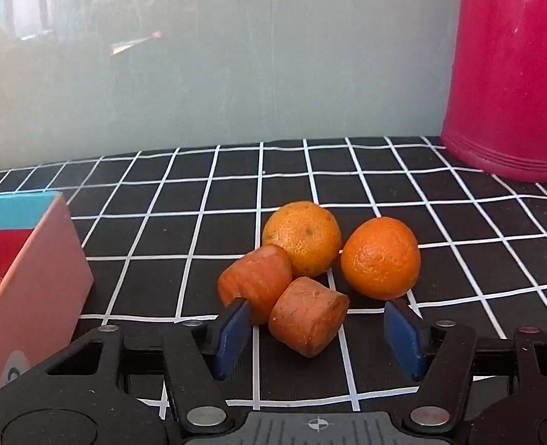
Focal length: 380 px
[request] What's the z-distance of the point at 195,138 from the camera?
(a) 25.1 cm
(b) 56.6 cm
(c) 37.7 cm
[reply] (c) 37.7 cm
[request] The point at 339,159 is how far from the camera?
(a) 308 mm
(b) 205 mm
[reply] (a) 308 mm
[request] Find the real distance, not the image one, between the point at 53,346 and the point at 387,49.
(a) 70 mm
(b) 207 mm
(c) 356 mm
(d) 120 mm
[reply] (c) 356 mm
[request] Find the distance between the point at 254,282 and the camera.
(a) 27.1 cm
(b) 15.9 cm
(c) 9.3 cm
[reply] (b) 15.9 cm
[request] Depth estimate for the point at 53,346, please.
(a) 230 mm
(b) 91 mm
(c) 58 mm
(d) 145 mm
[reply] (d) 145 mm
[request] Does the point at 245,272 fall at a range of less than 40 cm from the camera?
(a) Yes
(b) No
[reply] (a) Yes
